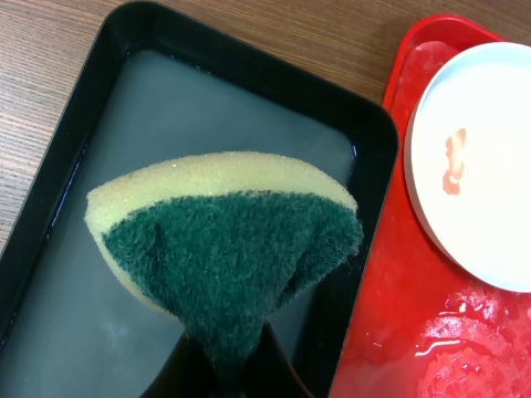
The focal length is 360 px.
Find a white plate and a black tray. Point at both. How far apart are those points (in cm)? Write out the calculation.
White plate: at (499, 213), depth ≈ 27.8 cm
Black tray: at (332, 127), depth ≈ 25.6 cm
Gap in the image plane ≈ 15.1 cm
Depth gap = 27.8 - 25.6 = 2.2 cm
Total distance = √(gap in the image plane² + depth gap²) = √(15.1² + 2.2²) = 15.3 cm
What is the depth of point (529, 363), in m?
0.274
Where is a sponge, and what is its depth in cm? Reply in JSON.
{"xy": [226, 227], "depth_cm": 6.8}
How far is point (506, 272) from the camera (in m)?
0.271
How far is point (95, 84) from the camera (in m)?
0.207
